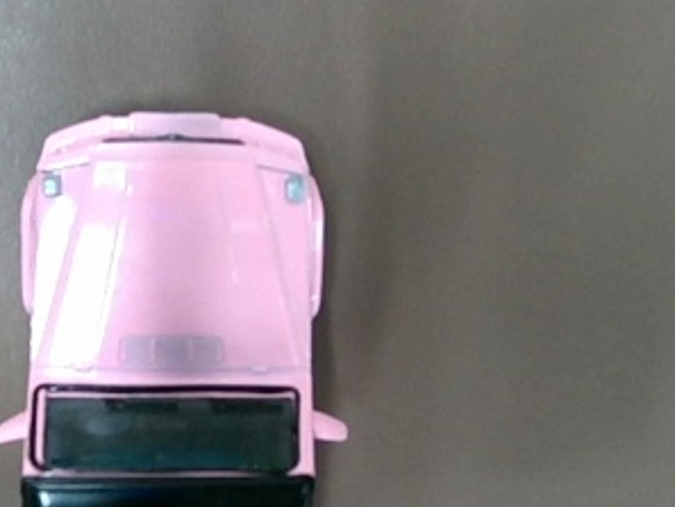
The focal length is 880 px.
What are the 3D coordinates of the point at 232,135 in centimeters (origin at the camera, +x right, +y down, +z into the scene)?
(-1.9, -2.1, 15.6)

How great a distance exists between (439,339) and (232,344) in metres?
0.05

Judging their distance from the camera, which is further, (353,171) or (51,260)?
(353,171)

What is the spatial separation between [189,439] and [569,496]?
0.09 m

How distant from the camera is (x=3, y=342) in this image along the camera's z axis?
16.6cm

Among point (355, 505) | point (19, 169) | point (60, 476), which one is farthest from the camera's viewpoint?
point (355, 505)

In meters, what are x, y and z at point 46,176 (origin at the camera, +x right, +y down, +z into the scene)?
(-0.050, -0.013, 0.146)

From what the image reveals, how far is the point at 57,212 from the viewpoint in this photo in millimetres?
144

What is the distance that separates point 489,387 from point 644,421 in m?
0.03

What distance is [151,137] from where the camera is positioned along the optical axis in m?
0.15

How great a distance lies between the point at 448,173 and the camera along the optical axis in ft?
0.57

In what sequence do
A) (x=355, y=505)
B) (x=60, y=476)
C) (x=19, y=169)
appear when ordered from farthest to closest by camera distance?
(x=355, y=505), (x=19, y=169), (x=60, y=476)

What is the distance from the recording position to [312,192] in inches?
6.32

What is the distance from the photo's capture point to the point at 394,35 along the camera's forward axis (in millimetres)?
167

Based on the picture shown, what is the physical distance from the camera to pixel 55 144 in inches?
5.98

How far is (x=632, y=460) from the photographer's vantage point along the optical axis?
19.4cm

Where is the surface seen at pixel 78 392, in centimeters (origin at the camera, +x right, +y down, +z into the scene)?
(-4.1, 2.2, 13.7)

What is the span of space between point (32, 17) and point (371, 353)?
9.2cm

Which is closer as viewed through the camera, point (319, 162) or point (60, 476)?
point (60, 476)

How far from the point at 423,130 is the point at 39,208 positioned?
74 millimetres

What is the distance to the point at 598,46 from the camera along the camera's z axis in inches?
6.87

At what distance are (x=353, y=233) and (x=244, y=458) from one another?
53 mm

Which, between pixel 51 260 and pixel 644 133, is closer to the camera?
pixel 51 260
